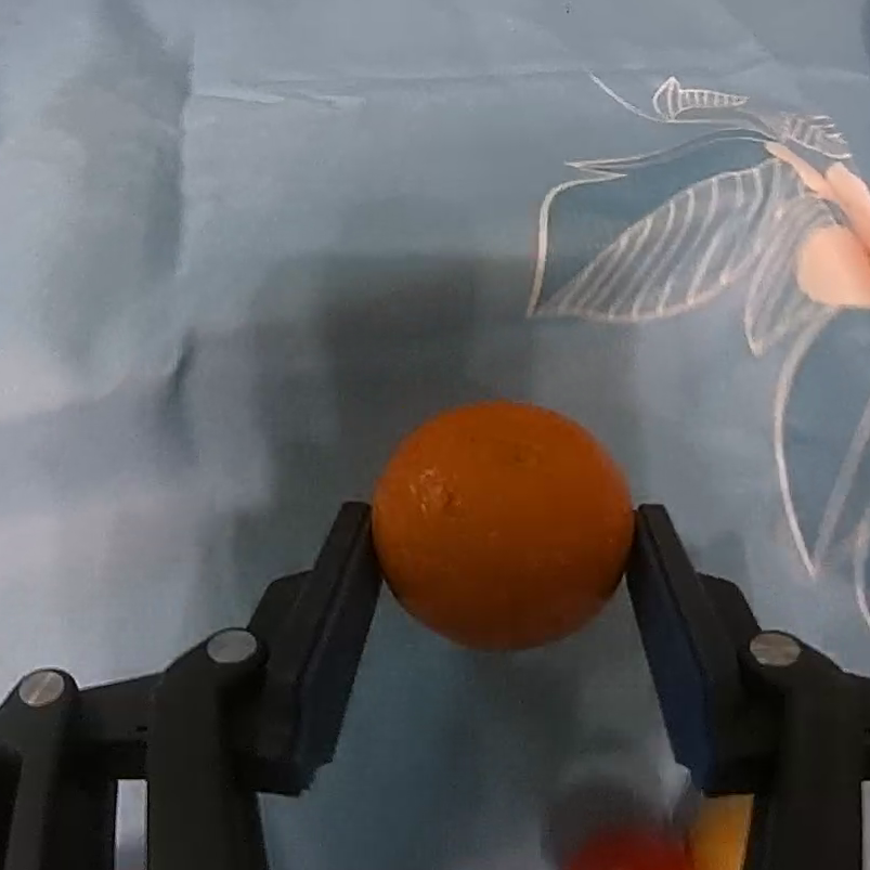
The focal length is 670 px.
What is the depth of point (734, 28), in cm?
27.1
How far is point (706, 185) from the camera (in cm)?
17.5
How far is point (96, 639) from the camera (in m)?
0.12
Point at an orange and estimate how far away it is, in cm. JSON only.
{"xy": [501, 514], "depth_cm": 9.9}
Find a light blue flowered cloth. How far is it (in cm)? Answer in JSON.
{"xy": [206, 137], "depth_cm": 18.7}
